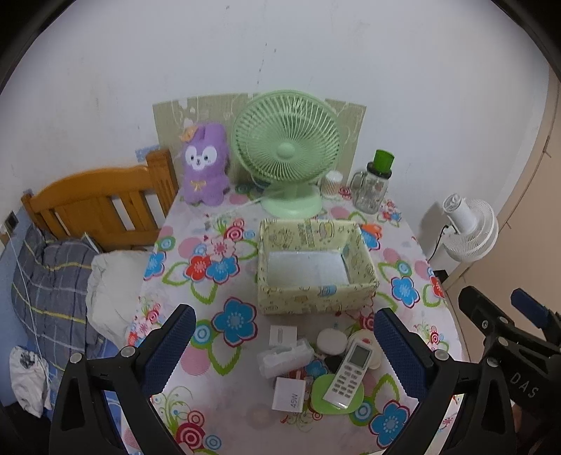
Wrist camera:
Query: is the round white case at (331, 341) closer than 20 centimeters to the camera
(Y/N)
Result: N
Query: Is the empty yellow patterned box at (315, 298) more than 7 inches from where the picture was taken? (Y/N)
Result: Y
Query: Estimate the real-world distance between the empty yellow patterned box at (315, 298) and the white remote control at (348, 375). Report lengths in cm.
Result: 14.2 centimeters
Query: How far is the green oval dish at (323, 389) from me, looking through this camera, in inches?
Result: 11.4 inches
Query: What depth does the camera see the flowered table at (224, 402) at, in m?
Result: 0.270 meters
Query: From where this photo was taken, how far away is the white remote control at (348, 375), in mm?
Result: 288 millimeters
